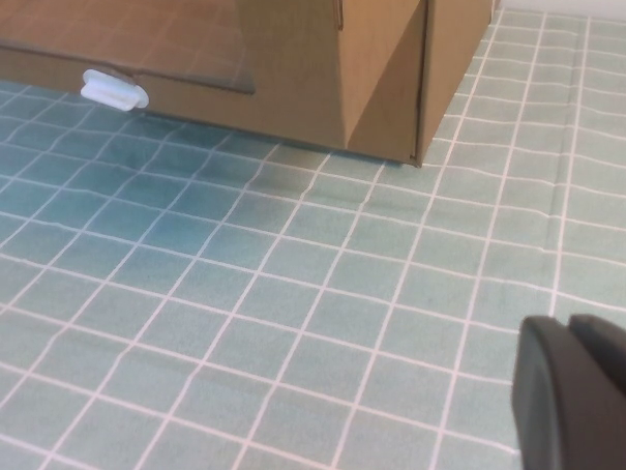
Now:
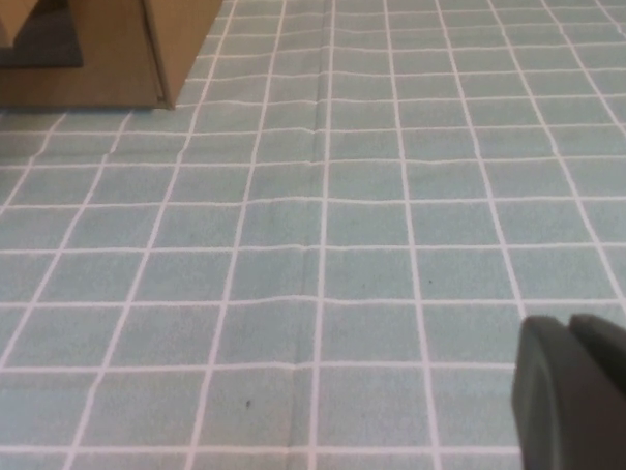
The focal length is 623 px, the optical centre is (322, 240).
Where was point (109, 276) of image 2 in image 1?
[361, 322]
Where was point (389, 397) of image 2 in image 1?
out of view
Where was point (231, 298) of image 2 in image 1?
[461, 369]
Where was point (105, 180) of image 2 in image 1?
[359, 228]
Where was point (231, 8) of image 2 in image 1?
[479, 66]
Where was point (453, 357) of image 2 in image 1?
out of view
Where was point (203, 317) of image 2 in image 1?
[436, 380]
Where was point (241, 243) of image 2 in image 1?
[473, 318]
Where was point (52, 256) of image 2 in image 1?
[316, 291]
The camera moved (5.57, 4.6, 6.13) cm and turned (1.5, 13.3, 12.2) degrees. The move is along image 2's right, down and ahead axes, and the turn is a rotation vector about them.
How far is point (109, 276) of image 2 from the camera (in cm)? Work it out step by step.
Match in image 1: (361, 322)
Lens distortion: small
With the camera's turn undone = (361, 322) rotated by (-1.5, -13.3, -12.2) degrees = (235, 345)
Shift in x = 235 - 109 = 126 px
Pixels from centre = 235 - 322 = -87 px
Depth = (focal length * move right - pixels from centre * move ahead) / shift = (623 * 5.57 - (-87) * 6.13) / 126 = (3470.11 - (-533.31)) / 126 = 4003.42 / 126 = 31.8 cm
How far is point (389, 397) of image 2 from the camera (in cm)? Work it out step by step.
Match in image 1: out of view, so can't triangulate
Depth ~ 26.3 cm
